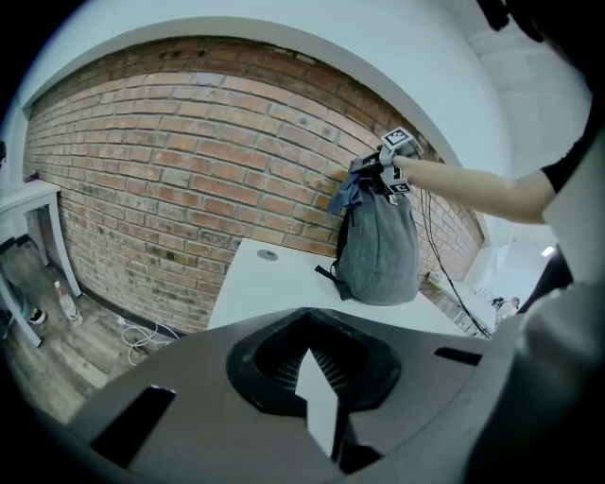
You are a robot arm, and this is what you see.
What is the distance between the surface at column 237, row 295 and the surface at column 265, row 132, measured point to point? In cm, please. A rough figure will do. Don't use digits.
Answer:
forty-six centimetres
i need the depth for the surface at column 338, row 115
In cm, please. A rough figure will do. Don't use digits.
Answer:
forty centimetres
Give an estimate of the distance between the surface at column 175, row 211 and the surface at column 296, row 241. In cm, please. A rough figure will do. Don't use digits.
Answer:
forty-six centimetres
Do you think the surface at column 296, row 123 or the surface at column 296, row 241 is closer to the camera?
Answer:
the surface at column 296, row 123
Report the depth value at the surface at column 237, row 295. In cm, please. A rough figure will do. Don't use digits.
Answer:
twenty-five centimetres
